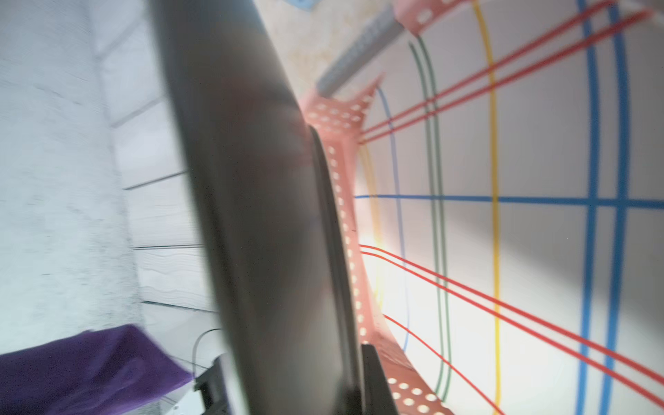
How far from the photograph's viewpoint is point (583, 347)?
4.75 inches

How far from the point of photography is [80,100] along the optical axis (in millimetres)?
462

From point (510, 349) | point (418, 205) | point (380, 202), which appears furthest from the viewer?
point (380, 202)

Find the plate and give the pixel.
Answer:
(258, 215)

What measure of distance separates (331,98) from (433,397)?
0.26 meters

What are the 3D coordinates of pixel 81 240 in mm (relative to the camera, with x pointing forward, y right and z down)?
(484, -517, 39)

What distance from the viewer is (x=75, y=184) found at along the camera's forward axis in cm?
47.0

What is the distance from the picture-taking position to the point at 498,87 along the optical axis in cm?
14.3

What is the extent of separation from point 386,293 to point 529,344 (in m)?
0.13

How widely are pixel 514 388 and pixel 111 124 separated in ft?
2.41

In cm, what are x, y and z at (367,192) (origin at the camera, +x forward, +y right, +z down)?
(26.0, 4.3, -2.8)

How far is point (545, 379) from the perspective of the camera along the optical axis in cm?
13.3

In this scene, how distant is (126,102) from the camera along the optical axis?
0.50 meters

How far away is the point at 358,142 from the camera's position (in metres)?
0.26

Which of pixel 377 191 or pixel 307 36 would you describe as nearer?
pixel 377 191

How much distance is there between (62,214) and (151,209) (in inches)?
5.63

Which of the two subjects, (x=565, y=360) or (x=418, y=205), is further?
(x=418, y=205)

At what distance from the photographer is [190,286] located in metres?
0.55
